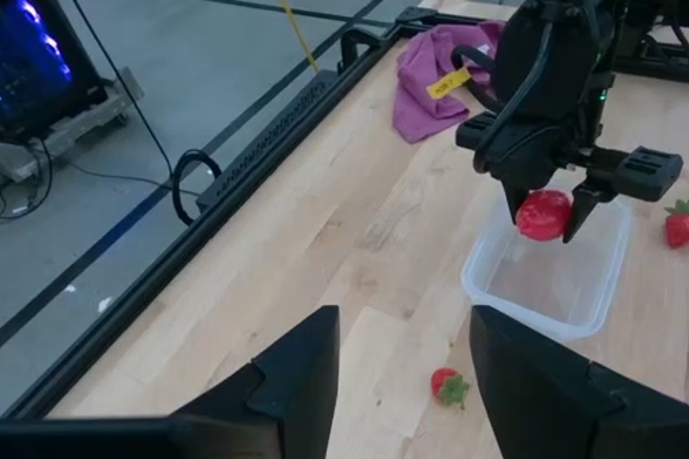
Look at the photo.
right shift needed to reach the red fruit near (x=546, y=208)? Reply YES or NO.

YES.

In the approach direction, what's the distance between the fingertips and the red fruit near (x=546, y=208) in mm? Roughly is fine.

291 millimeters.

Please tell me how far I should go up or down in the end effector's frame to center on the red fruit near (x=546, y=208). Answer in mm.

Down by 44 millimeters.

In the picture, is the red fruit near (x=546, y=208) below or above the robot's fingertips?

Above.

